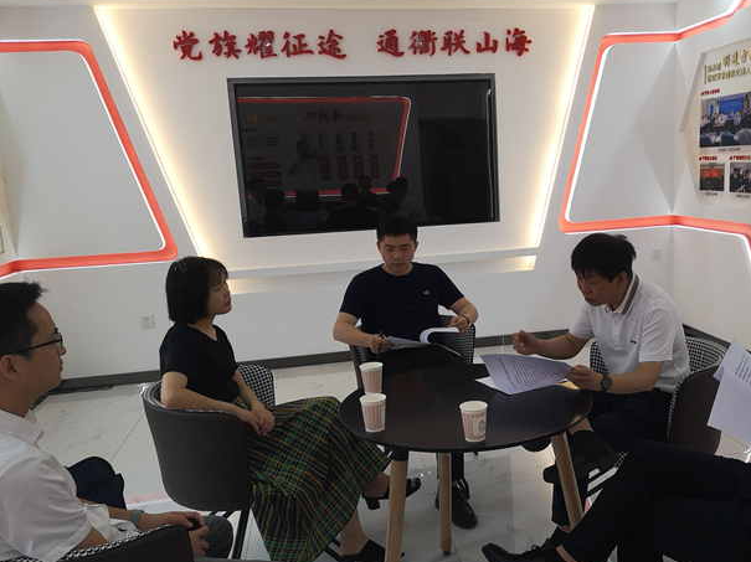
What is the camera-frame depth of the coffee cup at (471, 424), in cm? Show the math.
Edge pixels: (473, 400), (473, 442)
Physical span across the view ≈ 11.5 cm
Apparent span = 442 - 400 = 42 px
Focal length ≈ 730 px
Depth = focal length * physical span / apparent span = 730 * 11.5 / 42 = 199.9 cm
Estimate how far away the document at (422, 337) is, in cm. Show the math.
Edge pixels: (392, 343), (458, 330)
Physical span across the view ≈ 27.6 cm
Apparent span = sqrt((458 - 392)^2 + (343 - 330)^2) = 67 px
Depth = focal length * physical span / apparent span = 730 * 27.6 / 67 = 300.7 cm
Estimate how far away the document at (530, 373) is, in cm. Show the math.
Edge pixels: (482, 358), (571, 367)
Physical span across the view ≈ 30.2 cm
Apparent span = sqrt((571 - 482)^2 + (367 - 358)^2) = 89 px
Depth = focal length * physical span / apparent span = 730 * 30.2 / 89 = 247.7 cm
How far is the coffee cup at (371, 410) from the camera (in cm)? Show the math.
Edge pixels: (372, 393), (372, 432)
Physical span across the view ≈ 11.4 cm
Apparent span = 432 - 393 = 39 px
Depth = focal length * physical span / apparent span = 730 * 11.4 / 39 = 213.4 cm
